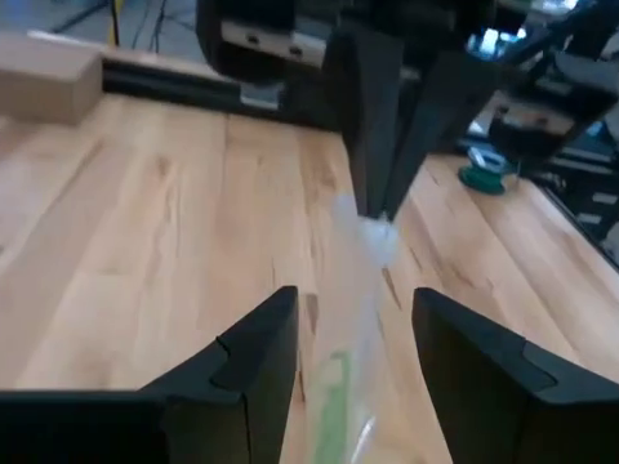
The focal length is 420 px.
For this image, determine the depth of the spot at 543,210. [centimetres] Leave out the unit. 55.5
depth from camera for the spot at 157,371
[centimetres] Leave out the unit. 25.2
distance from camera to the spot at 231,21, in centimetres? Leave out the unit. 18.3
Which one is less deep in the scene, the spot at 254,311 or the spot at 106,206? spot at 254,311
